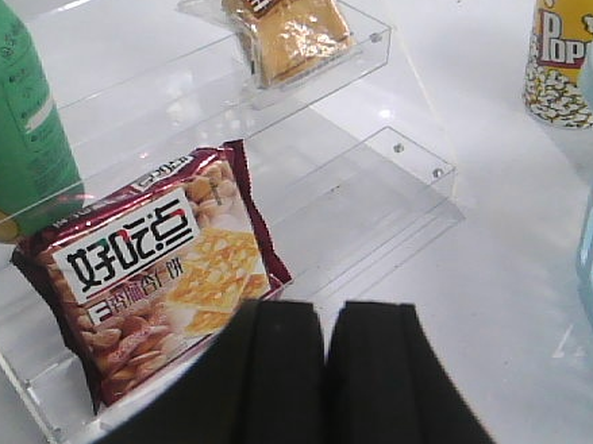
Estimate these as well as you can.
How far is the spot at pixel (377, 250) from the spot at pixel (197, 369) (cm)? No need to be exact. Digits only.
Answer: 43
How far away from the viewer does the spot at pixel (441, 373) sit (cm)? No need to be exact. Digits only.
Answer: 9
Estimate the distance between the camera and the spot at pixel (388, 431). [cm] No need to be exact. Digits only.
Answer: 8
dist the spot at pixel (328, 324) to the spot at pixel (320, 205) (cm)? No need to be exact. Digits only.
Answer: 12
